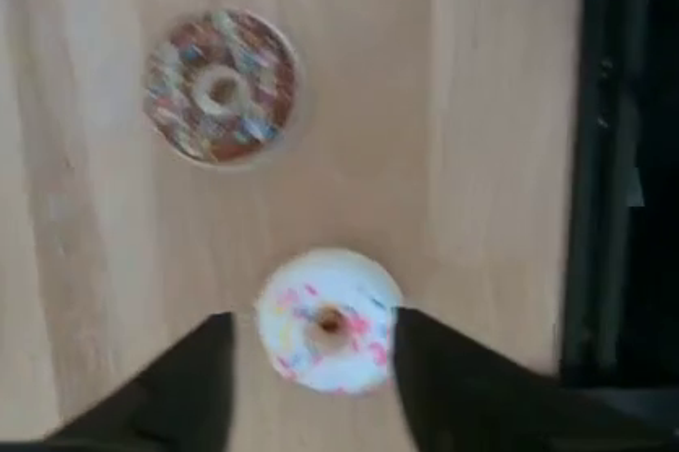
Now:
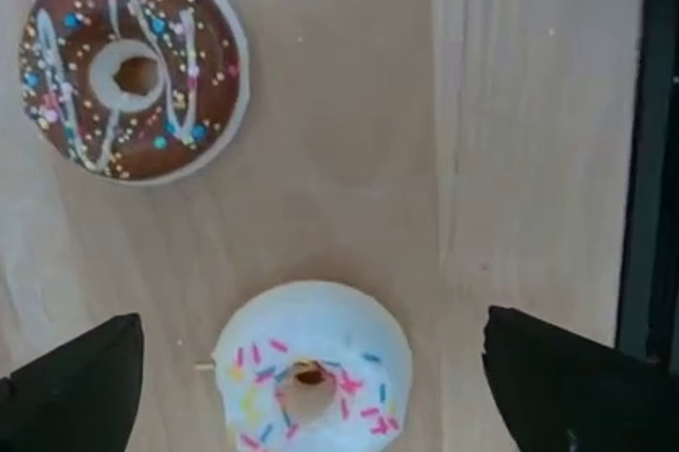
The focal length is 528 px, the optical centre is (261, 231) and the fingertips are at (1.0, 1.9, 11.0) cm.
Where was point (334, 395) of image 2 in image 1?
[347, 336]
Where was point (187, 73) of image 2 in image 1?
[264, 91]
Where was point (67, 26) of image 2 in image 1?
[187, 55]
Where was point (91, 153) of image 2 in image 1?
[193, 142]
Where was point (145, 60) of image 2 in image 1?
[231, 83]
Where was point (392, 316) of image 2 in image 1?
[392, 277]
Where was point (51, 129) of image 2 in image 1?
[165, 123]
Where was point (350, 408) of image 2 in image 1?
[359, 345]
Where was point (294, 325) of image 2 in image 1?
[320, 280]
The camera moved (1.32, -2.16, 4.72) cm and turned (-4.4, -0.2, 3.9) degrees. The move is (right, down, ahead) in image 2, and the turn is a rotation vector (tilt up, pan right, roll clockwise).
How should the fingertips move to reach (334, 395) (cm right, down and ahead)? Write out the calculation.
In image 1: (347, 336)
Lens distortion: small
Corrected for the turn = (347, 336) rotated by (4.4, 0.2, -3.9) degrees = (353, 288)
Shift in y = 288 − 395 = -107 px
Pixels from centre = 288 − 231 = 57 px
Depth = (focal length × move down − pixels from centre × move ahead) ÷ shift = (528 × (-2.16) − 57 × 4.72) ÷ (-107) = (-1140.48 − 269.04) ÷ (-107) = -1409.52 ÷ (-107) = 13.2 cm
Right of the camera = (x − centre x) × depth ÷ focal length = (334 − 261) × 13.2 ÷ 528 = 1.8 cm
Down from the camera = (y − centre y) × depth ÷ focal length = (395 − 231) × 13.2 ÷ 528 = 4.1 cm
From the fingertips = (right, down, depth) − fingertips = (1.8, 4.1, 13.2) − (1.0, 1.9, 11.0) = (0.8, 2.2, 2.2) cm
Is that point where the fingertips would close? no
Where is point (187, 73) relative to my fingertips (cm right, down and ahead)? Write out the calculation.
In image 1: (264, 91)
Lens distortion: small
Corrected for the turn = (264, 91) rotated by (4.4, 0.2, -3.9) degrees = (255, 47)
Shift in x = 255 − 187 = 68 px
Pixels from centre = 255 − 261 = -6 px
Depth = (focal length × move right − pixels from centre × move ahead) ÷ shift = (528 × 1.32 − (-6) × 4.72) ÷ 68 = (696.96 − (-28.32)) ÷ 68 = 725.28 ÷ 68 = 10.7 cm
Right of the camera = (x − centre x) × depth ÷ focal length = (187 − 261) × 10.7 ÷ 528 = -1.5 cm
Down from the camera = (y − centre y) × depth ÷ focal length = (73 − 231) × 10.7 ÷ 528 = -3.2 cm
From the fingertips = (right, down, depth) − fingertips = (-1.5, -3.2, 10.7) − (1.0, 1.9, 11.0) = (-2.5, -5.1, -0.3) cm
Is that point where the fingertips would close? no
